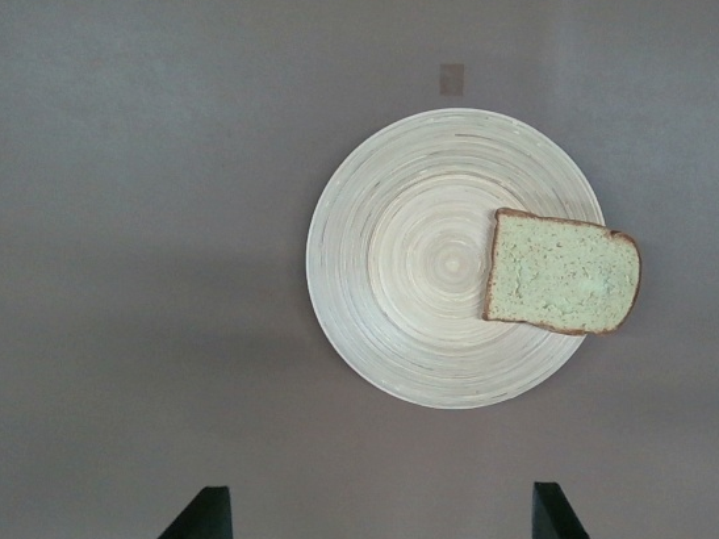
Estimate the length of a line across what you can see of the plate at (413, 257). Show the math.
True span ≈ 30.4 cm
Opposite edges: (426, 405), (474, 109)
Apparent span = √((474 - 426)² + (405 - 109)²) = 300 px
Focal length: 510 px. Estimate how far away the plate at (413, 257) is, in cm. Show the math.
Distance from the camera = focal length × true span / apparent span = 510 × 30.4 / 300 = 51.7 cm
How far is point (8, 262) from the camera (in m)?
0.558
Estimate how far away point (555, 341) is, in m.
0.530
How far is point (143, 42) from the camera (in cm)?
50.6
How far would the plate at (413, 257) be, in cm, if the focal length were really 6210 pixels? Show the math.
Distance from the camera = focal length × true span / apparent span = 6210 × 30.4 / 300 = 629.3 cm
